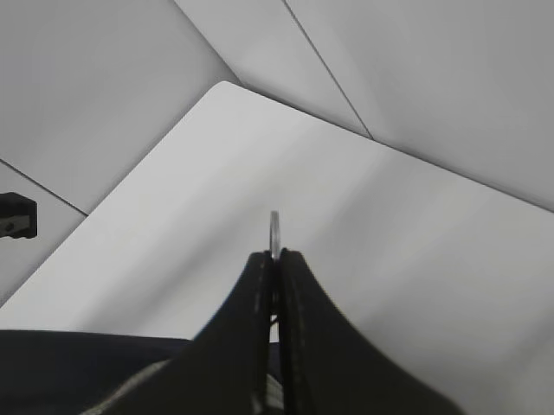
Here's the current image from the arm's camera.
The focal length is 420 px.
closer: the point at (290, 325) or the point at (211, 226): the point at (290, 325)
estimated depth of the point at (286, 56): 42.7 centimetres
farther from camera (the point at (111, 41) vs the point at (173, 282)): the point at (111, 41)
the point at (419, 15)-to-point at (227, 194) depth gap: 28.7 centimetres
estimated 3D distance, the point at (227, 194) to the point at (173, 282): 11.7 centimetres
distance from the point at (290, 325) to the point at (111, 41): 67.6 centimetres
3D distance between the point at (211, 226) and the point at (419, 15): 33.1 centimetres
